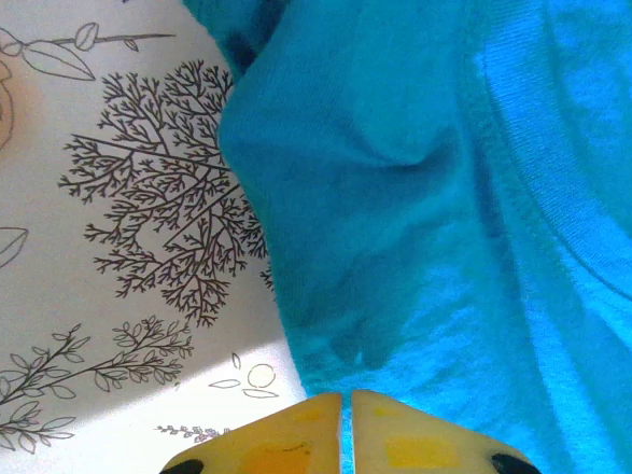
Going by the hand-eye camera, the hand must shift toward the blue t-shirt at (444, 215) up.
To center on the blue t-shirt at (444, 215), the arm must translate right.
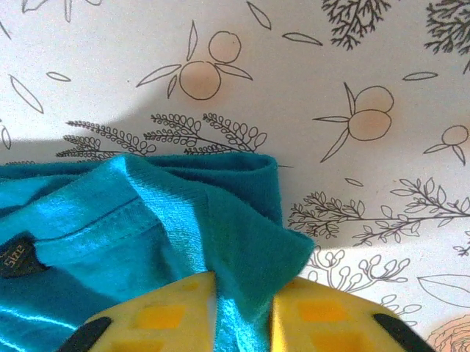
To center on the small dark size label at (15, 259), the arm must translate left.
